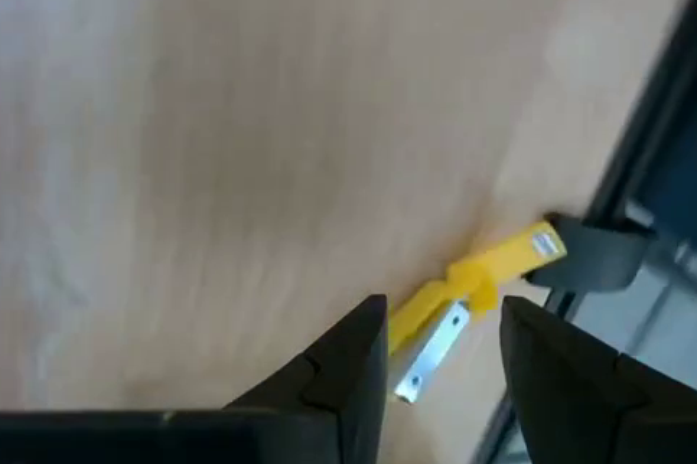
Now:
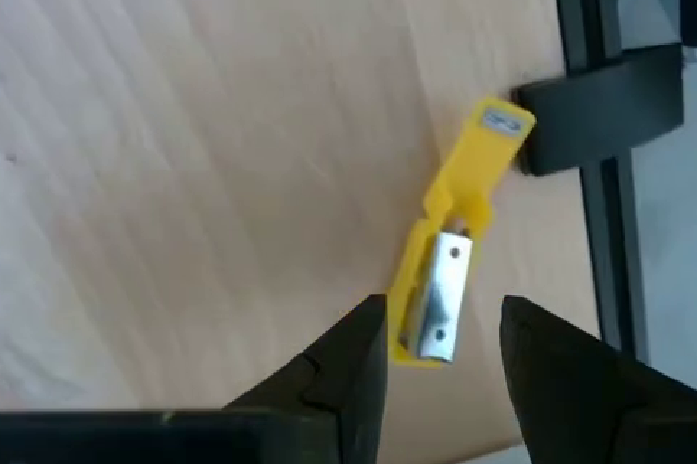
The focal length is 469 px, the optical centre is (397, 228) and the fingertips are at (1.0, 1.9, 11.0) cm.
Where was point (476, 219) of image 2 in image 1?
[481, 302]
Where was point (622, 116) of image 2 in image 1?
[602, 268]
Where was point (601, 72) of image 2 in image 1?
[612, 232]
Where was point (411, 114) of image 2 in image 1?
[476, 199]
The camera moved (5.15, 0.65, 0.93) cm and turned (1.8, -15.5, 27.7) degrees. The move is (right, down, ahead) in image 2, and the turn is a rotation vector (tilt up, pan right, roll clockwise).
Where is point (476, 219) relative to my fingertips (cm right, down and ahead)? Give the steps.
Match in image 1: (481, 302)
Lens distortion: small
With the camera's turn undone = (481, 302) rotated by (-1.8, 15.5, -27.7) degrees = (650, 240)
Disparity in x = 650 - 476 = 174 px
Pixels from centre = 650 - 397 = 253 px
Depth = (focal length * move right - pixels from centre * move ahead) / disparity = (469 * 5.15 - 253 * 0.93) / 174 = (2415.35 - 235.29) / 174 = 2180.06 / 174 = 12.5 cm
Right of the camera = (x - centre x) * depth / focal length = (476 - 397) * 12.5 / 469 = 2.1 cm
Down from the camera = (y - centre y) * depth / focal length = (219 - 228) * 12.5 / 469 = -0.2 cm
Offset = (right, down, depth) - fingertips = (2.1, -0.2, 12.5) - (1.0, 1.9, 11.0) = (1.1, -2.1, 1.5) cm
Between the fingers? no
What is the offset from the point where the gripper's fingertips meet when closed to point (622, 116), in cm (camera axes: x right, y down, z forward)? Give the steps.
Match in image 1: (602, 268)
Lens distortion: small
With the camera's turn undone = (602, 268) rotated by (-1.8, 15.5, -27.7) degrees = (771, 139)
Disparity in x = 771 - 622 = 149 px
Pixels from centre = 771 - 397 = 374 px
Depth = (focal length * move right - pixels from centre * move ahead) / disparity = (469 * 5.15 - 374 * 0.93) / 149 = (2415.35 - 347.82) / 149 = 2067.53 / 149 = 13.9 cm
Right of the camera = (x - centre x) * depth / focal length = (622 - 397) * 13.9 / 469 = 6.7 cm
Down from the camera = (y - centre y) * depth / focal length = (116 - 228) * 13.9 / 469 = -3.3 cm
Offset = (right, down, depth) - fingertips = (6.7, -3.3, 13.9) - (1.0, 1.9, 11.0) = (5.7, -5.2, 2.9) cm
Between the fingers? no
